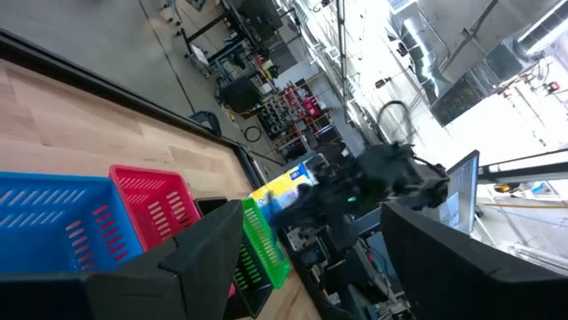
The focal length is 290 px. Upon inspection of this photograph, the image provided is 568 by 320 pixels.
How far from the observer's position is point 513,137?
304.4cm

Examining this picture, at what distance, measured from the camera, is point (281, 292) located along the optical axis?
618 mm

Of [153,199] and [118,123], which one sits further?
[118,123]

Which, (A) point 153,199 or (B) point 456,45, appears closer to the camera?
(A) point 153,199

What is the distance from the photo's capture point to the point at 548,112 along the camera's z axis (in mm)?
2593

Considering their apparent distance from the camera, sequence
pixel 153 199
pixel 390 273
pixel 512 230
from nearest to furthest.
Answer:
1. pixel 153 199
2. pixel 390 273
3. pixel 512 230

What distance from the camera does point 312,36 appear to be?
4583 millimetres

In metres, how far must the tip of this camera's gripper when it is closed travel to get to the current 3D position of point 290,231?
0.746

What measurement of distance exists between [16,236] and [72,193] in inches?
1.74

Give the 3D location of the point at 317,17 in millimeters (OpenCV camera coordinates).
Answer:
(487, -2304, 4530)

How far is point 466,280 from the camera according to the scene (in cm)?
6.4

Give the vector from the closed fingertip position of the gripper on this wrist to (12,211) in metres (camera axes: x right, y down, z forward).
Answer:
(-0.195, 0.013, 0.083)

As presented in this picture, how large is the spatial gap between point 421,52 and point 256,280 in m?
4.023

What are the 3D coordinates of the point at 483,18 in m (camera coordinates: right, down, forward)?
(1.890, -1.389, 2.729)

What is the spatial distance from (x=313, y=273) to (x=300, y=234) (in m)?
0.119

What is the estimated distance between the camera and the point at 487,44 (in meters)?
2.831

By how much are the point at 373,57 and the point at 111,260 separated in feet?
15.625

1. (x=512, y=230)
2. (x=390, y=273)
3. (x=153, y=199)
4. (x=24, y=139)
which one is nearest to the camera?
(x=24, y=139)

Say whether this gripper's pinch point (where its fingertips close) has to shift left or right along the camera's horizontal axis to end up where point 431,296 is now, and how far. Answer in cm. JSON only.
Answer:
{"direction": "right", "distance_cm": 2.9}

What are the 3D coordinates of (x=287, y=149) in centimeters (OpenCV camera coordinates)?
(1.0, -21.4, 468.0)

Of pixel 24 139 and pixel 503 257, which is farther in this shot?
pixel 24 139

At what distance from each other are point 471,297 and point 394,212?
0.035 m

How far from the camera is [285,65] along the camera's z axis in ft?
15.438

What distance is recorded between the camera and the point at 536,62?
231.3 centimetres

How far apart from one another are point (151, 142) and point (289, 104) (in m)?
4.303

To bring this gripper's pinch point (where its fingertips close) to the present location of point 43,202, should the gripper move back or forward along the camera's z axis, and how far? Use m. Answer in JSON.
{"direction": "forward", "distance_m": 0.095}

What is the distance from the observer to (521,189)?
135.28 inches
